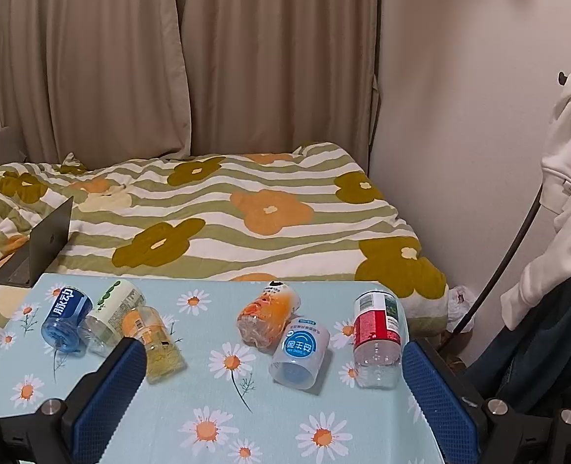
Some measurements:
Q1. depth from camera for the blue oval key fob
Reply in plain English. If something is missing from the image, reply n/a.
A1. n/a

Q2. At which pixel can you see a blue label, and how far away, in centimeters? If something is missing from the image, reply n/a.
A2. 301,353, 32.5 cm

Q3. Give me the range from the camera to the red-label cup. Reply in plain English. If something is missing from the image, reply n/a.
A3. Around 35.4 cm.

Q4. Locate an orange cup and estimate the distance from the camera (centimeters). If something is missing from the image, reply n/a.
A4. 269,319, 37.7 cm

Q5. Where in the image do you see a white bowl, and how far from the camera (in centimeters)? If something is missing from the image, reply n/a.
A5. n/a

